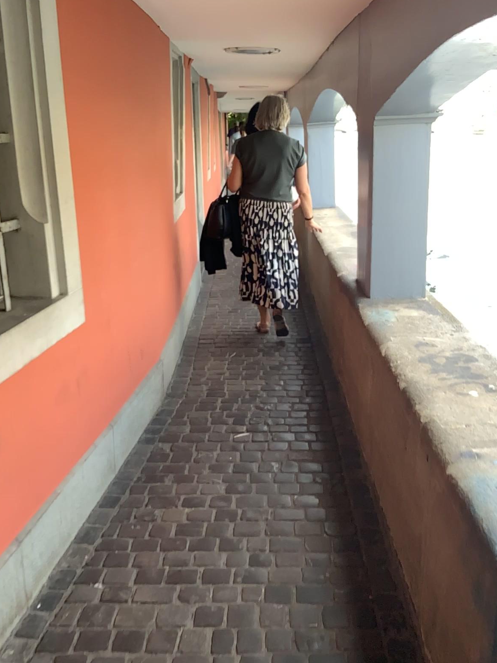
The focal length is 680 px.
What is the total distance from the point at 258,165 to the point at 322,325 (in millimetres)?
1149

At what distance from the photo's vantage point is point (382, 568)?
2292 millimetres

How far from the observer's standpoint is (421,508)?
6.40ft

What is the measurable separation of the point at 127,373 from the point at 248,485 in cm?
79

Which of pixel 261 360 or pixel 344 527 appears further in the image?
pixel 261 360

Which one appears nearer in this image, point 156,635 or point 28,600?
point 156,635

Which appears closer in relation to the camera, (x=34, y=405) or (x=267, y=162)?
(x=34, y=405)

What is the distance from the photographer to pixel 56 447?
93.8 inches

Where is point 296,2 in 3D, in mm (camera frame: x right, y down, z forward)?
(205, -1401, 2876)

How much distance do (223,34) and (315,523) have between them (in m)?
2.71

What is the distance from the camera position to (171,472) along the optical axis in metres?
2.95

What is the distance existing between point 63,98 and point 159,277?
1.52 metres

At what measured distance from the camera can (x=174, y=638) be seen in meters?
2.01

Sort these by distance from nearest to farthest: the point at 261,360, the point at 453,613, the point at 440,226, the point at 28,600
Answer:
the point at 453,613
the point at 28,600
the point at 440,226
the point at 261,360

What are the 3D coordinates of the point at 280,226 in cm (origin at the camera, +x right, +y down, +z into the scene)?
(22, -70, 457)

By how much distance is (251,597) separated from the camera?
7.12 ft

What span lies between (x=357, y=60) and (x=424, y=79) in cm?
82

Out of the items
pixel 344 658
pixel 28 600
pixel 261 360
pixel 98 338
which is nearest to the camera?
pixel 344 658

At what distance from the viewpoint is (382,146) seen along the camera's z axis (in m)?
3.14

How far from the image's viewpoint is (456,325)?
9.27 feet

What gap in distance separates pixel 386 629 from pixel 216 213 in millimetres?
3310

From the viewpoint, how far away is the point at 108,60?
8.93ft

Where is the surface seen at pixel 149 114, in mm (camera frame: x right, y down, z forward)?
(-487, -1067, 3354)
